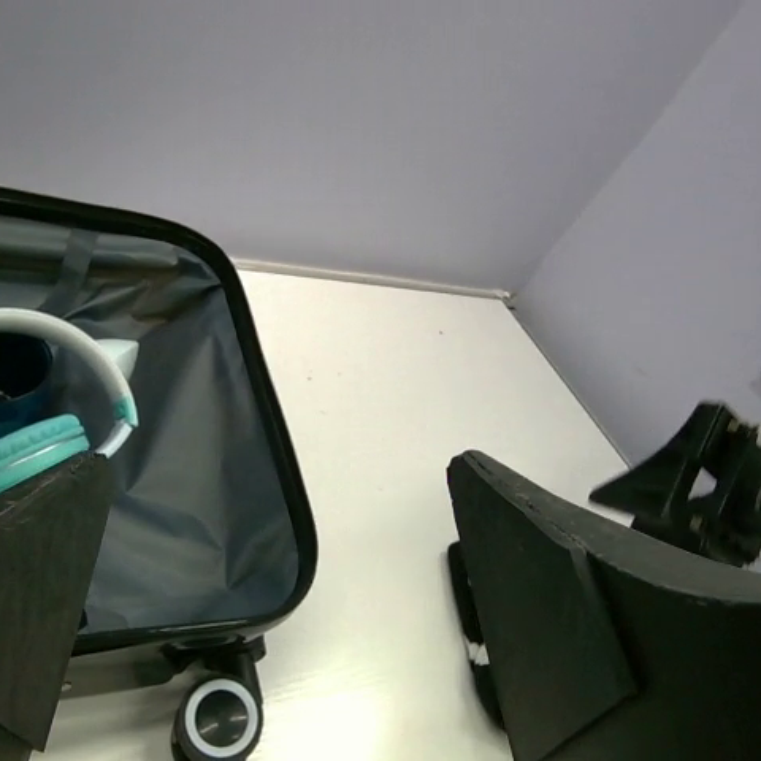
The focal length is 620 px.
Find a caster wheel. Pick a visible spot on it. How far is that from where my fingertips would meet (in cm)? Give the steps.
Where the fingertips would meet: at (279, 456), depth: about 14.9 cm
Caster wheel: at (221, 720), depth: about 38.8 cm
Ahead = object depth - fingertip depth = 38.8 - 14.9 = 23.9 cm
Right of the fingertips: about -4.6 cm
Down from the fingertips: about 19.2 cm
Straight-line distance = sqrt(ahead^2 + right^2 + down^2) = sqrt(23.9^2 + (-4.6)^2 + 19.2^2) = 31.0 cm
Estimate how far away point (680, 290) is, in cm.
84.8
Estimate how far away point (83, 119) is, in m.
0.642
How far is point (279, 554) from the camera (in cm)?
44.2
